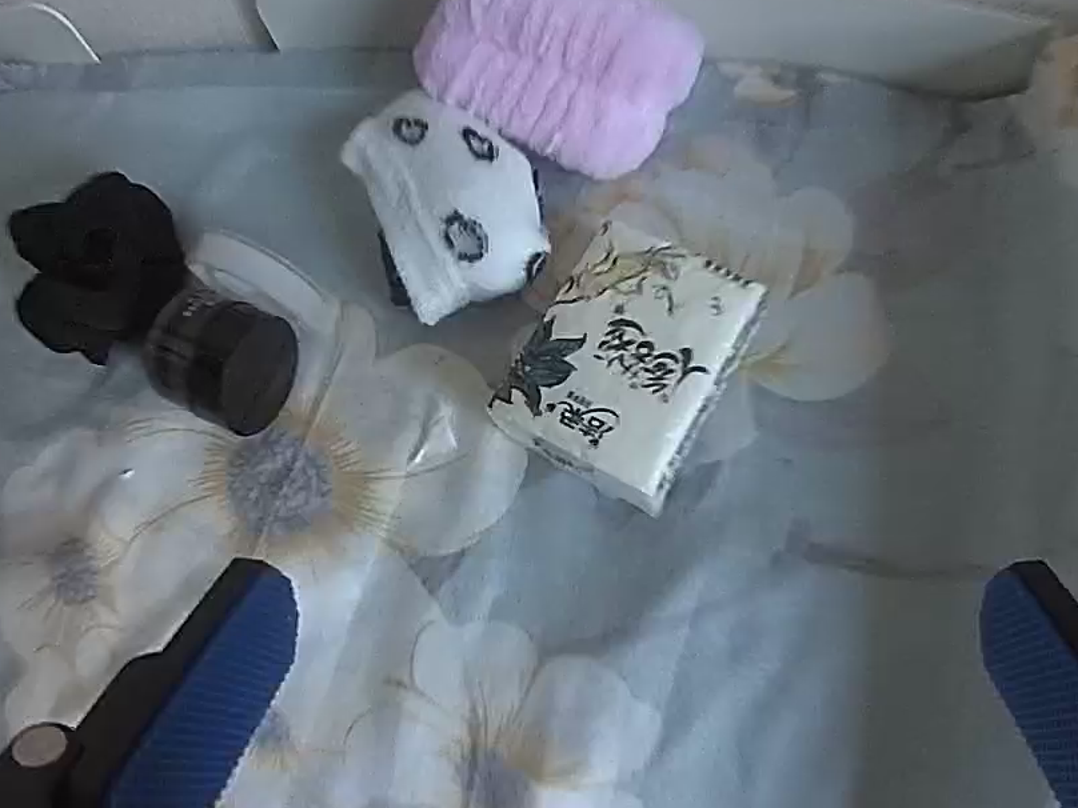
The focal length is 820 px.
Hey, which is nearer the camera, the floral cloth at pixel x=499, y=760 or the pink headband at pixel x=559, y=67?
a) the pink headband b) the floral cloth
b
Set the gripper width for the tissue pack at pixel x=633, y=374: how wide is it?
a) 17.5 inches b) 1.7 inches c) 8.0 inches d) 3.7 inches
b
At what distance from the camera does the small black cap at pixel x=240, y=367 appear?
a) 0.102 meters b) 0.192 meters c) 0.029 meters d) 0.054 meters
b
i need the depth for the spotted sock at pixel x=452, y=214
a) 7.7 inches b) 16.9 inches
a
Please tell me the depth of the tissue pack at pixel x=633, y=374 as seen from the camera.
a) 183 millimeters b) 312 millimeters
a
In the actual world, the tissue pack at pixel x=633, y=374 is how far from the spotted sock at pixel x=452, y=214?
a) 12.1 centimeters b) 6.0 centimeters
b
